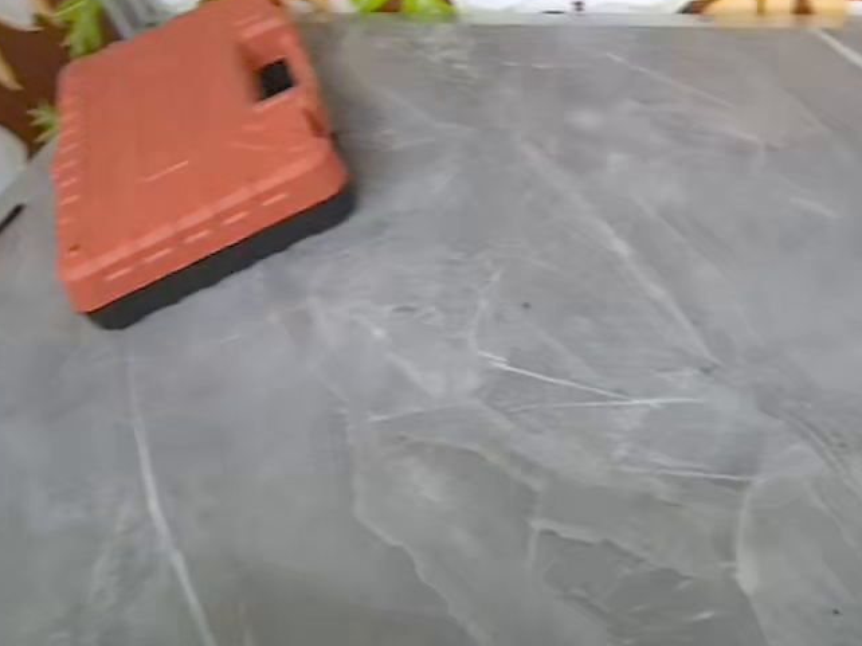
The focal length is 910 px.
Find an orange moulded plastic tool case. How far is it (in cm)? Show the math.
Location: (203, 172)
Edges: (57, 213), (319, 94)
Size in the image = sqrt((319 - 57)**2 + (213 - 94)**2) = 288 px
Real size ~ 19.0 cm
Depth = focal length * real size / size in the image = 910 * 19.0 / 288 = 60.0 cm
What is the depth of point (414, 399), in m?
0.501
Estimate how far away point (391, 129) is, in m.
0.672
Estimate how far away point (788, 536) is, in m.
0.399
